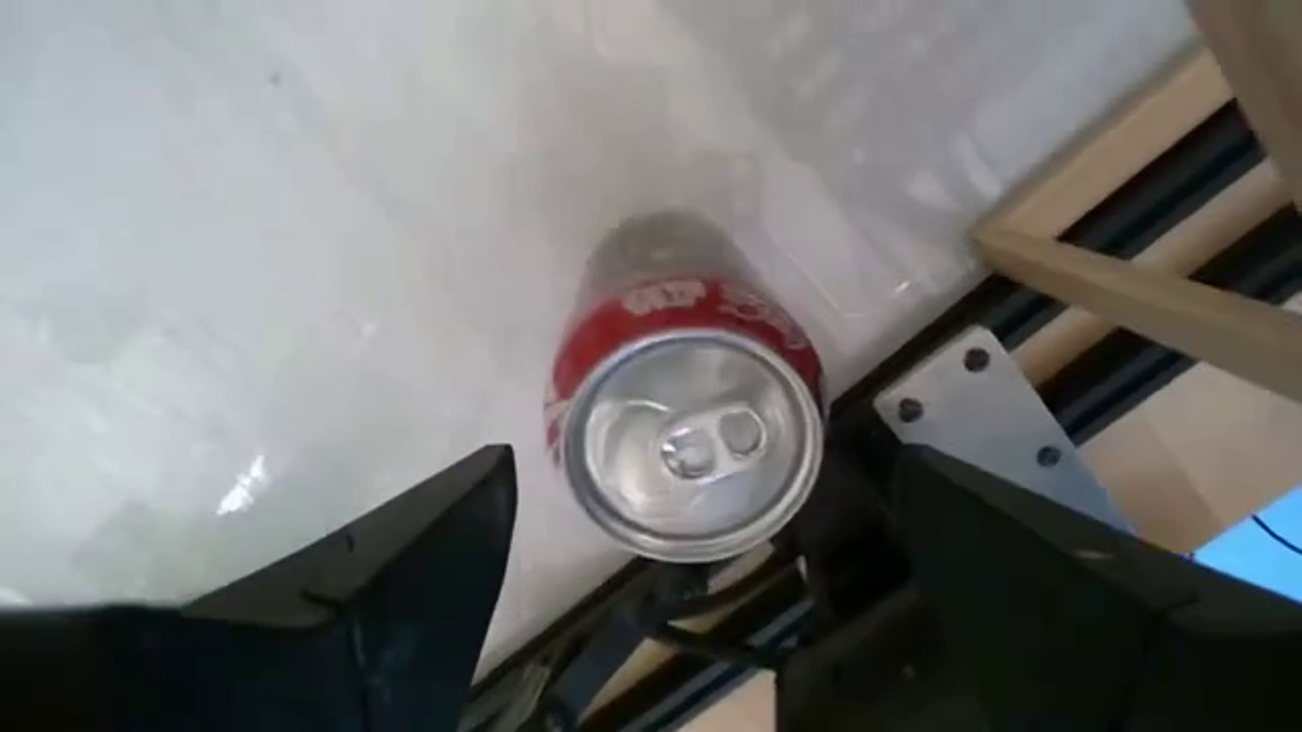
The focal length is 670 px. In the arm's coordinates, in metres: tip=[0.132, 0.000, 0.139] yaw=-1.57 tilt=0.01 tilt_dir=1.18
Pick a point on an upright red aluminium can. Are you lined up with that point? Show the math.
Upright red aluminium can: pixel (692, 436)
Where the gripper would land: (701, 388)
Offset right in the picture ≈ -0.001 m
Offset up in the picture ≈ -0.010 m
Picture right, in the arm's axes = (cos(yaw), sin(yaw)) = (cos(-1.57), sin(-1.57)) = (0.001, -1.000)
Picture up, in the arm's axes = (-sin(yaw), cos(yaw)) = (1.000, 0.001)
Move = offset right × picture right + offset up × picture up = -0.001 × (0.001, -1.000) + (-0.010) × (1.000, 0.001) = (-0.010, 0.001) m
Target = tip + move = (0.132, 0.000) + (-0.010, 0.001) = (0.122, 0.001) m
Distance to move = √((-0.010)² + 0.001²) = 0.010 m
Lined up (within 0.02 m)? 0.010 < 0.02, so yes
